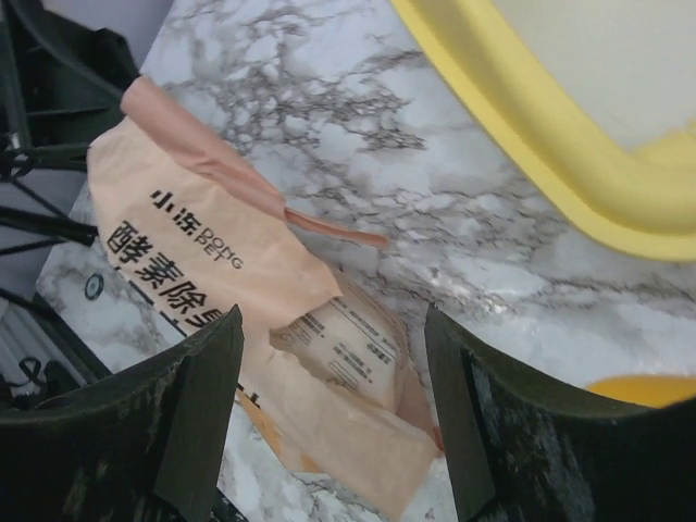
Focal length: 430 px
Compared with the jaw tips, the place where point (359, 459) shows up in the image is lower.
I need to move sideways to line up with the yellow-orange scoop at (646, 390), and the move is 19 centimeters to the right.
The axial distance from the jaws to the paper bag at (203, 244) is 10 centimeters.
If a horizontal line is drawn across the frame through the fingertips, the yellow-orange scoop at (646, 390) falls below it.
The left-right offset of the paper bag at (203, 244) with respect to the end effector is 8 centimeters to the left.
